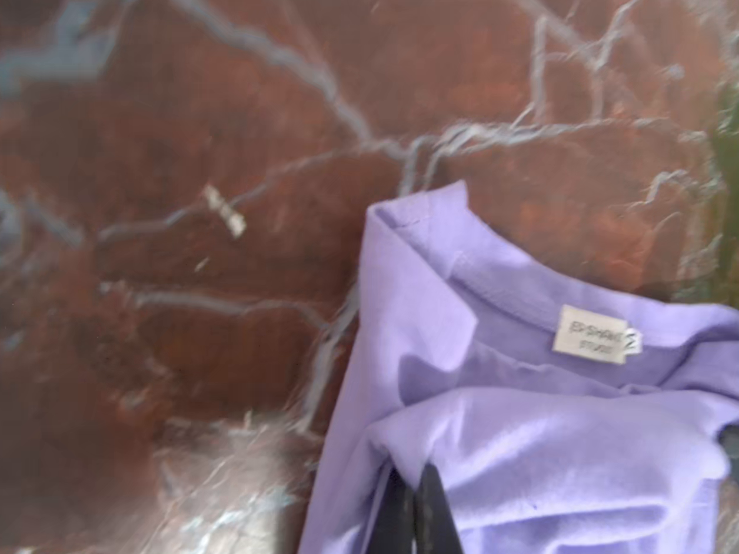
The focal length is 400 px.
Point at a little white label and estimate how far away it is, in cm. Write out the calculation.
Location: (595, 337)
Edge pixels: (593, 359), (603, 315)
Span in pixels = √((603 − 593)² + (359 − 315)²) = 45 px
Actual span ≈ 1.7 cm
Depth = focal length × actual span ÷ span in pixels = 400 × 1.7 ÷ 45 = 15.1 cm
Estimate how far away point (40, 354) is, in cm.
8.1
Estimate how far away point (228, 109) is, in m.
0.091
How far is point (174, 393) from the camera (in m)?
0.093
